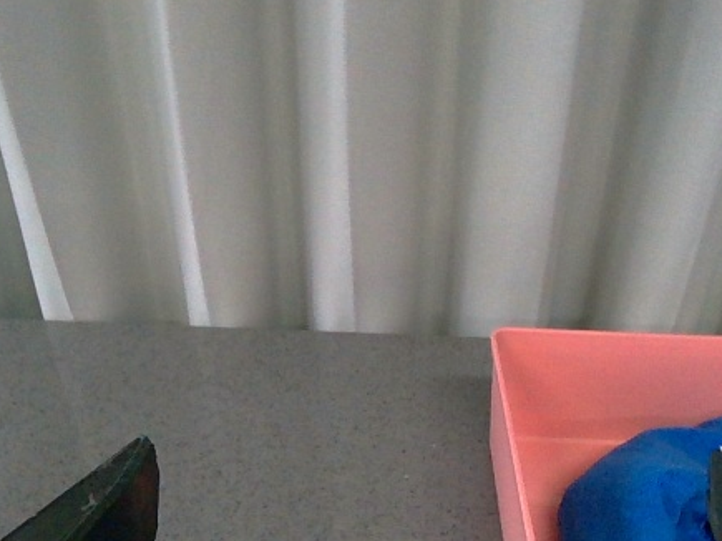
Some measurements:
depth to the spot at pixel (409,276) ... 70 cm
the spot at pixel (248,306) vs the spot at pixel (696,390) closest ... the spot at pixel (696,390)
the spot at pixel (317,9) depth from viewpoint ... 58 cm
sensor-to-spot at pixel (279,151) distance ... 67 cm
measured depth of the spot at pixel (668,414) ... 53 cm
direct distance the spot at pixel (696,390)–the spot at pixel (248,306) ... 45 cm
